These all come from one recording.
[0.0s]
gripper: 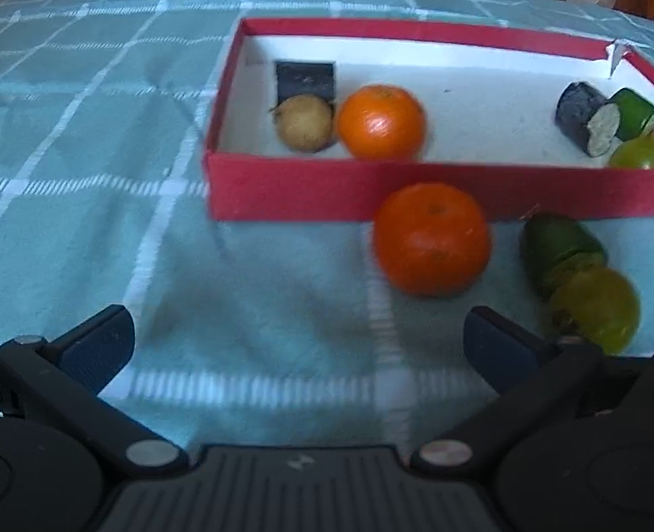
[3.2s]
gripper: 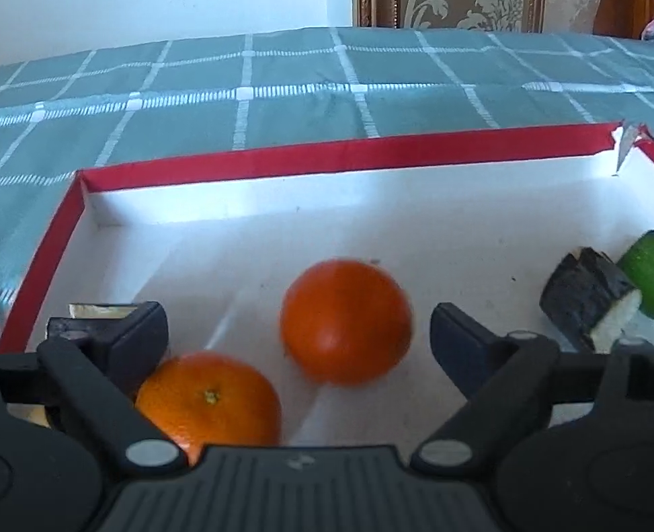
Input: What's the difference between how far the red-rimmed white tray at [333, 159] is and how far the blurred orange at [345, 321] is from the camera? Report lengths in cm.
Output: 9.3 cm
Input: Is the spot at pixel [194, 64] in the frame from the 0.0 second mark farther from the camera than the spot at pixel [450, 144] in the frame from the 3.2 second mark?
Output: Yes
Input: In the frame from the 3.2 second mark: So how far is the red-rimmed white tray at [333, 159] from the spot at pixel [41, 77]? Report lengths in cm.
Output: 37.2 cm
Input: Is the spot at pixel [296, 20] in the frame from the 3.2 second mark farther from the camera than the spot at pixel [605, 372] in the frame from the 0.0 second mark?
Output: Yes
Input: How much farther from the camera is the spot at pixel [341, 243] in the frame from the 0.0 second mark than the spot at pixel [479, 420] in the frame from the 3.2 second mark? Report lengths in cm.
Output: 13.1 cm
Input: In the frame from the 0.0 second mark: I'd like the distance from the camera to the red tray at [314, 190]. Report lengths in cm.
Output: 19.6 cm
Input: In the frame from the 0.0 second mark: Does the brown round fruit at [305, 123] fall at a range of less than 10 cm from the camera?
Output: No
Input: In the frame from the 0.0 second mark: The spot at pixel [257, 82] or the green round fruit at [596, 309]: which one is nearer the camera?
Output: The green round fruit at [596, 309]
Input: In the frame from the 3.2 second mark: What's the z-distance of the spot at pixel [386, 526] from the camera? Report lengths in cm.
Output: 5.3 cm
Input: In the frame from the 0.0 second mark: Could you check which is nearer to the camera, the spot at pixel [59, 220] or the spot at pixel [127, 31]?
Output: The spot at pixel [59, 220]
